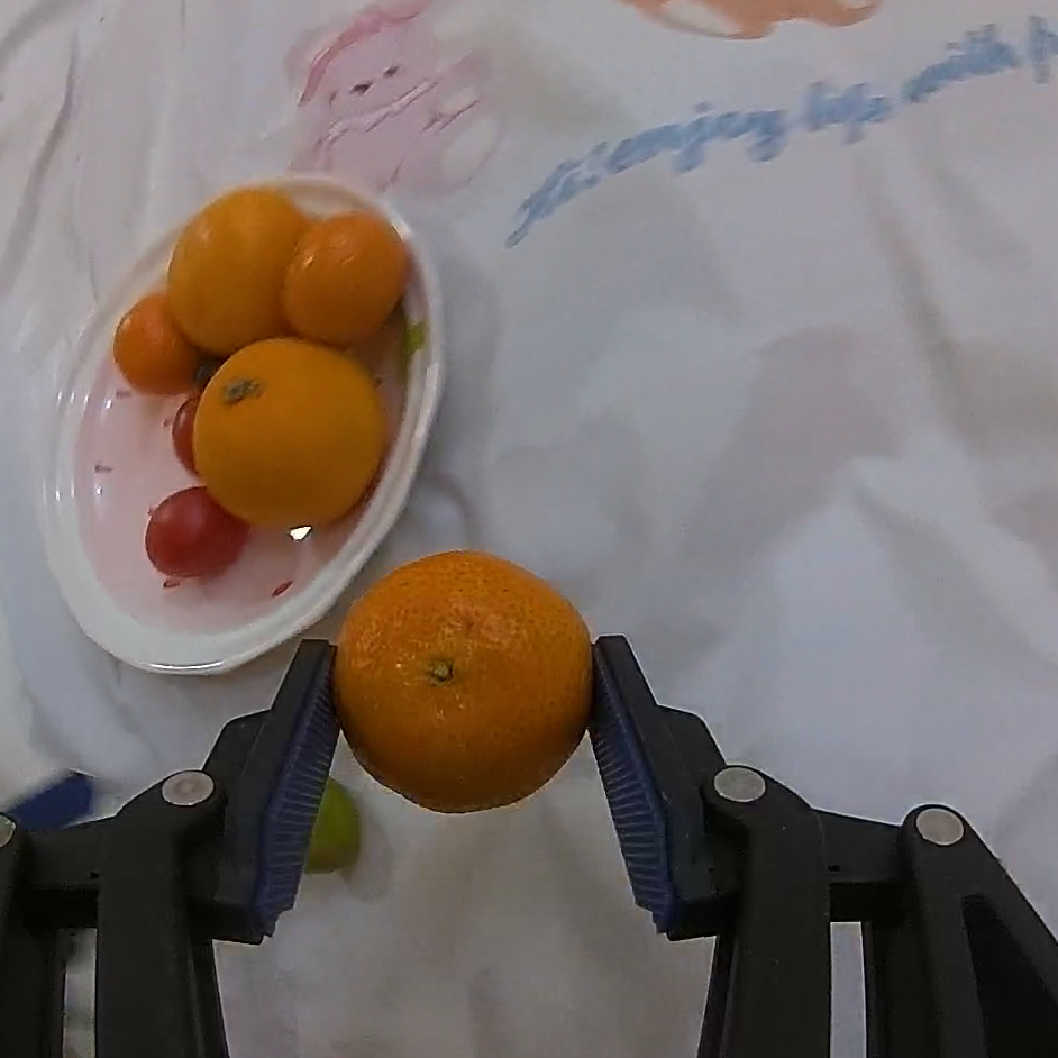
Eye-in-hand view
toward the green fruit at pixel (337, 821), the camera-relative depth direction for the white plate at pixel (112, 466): closer
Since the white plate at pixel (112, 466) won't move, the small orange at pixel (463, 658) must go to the left in the image to meet it.
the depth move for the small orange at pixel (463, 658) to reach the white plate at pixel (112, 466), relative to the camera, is farther
